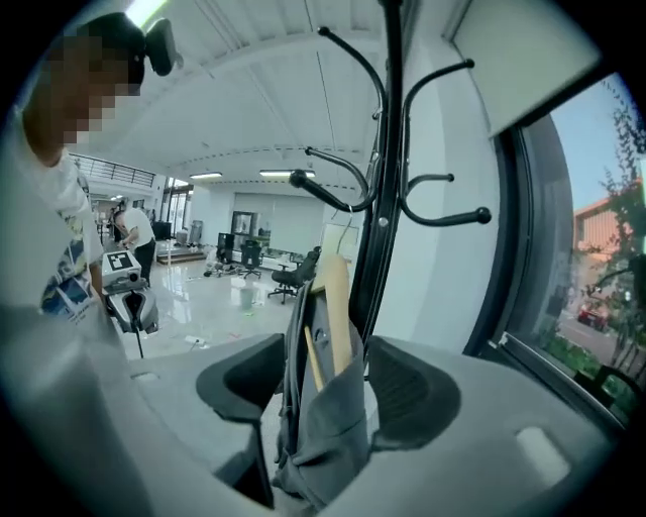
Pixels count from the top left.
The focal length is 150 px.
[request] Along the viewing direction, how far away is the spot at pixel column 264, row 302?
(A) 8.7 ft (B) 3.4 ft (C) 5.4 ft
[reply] (A)
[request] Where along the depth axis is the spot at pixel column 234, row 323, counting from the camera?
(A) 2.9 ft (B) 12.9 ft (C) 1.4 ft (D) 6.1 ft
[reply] (D)
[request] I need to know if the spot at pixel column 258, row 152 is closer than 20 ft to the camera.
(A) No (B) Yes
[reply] (B)
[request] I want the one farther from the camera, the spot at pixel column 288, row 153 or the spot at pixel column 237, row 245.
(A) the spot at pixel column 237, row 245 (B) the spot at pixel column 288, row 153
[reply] (A)
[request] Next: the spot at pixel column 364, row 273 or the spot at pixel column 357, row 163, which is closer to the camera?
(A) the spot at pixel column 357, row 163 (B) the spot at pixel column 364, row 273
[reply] (B)
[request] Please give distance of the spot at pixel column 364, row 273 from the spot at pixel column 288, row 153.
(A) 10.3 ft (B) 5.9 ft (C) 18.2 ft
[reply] (A)
